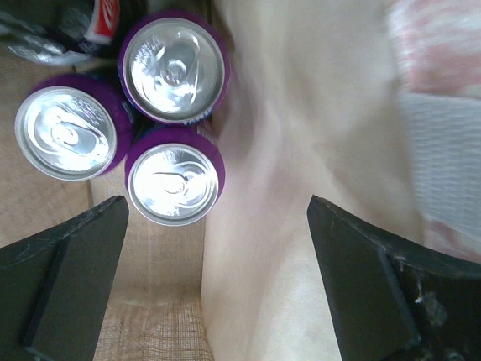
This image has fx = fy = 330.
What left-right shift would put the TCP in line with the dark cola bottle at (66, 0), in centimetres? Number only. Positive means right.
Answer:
-5.5
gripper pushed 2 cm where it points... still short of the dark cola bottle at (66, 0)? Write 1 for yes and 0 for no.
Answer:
1
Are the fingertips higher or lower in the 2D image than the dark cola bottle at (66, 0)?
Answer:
lower
